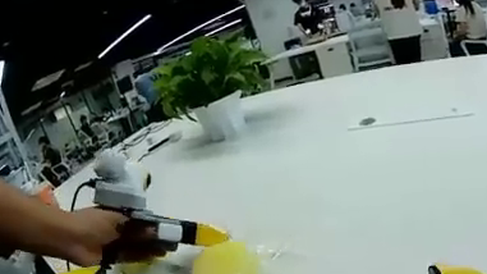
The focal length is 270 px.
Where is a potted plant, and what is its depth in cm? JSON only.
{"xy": [205, 83], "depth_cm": 75.6}
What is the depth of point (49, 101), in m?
4.573
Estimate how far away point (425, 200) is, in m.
0.313
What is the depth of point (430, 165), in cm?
37.2
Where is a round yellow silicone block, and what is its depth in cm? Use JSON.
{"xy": [224, 269], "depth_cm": 27.7}
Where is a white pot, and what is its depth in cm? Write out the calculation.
Pixel: (221, 119)
Endpoints: (204, 128), (241, 112)
Span in the image = sqrt((241 - 204)**2 + (128 - 112)**2) = 40 px
True span ~ 12.9 cm
Depth = focal length * true span / span in the image = 270 * 12.9 / 40 = 87.1 cm
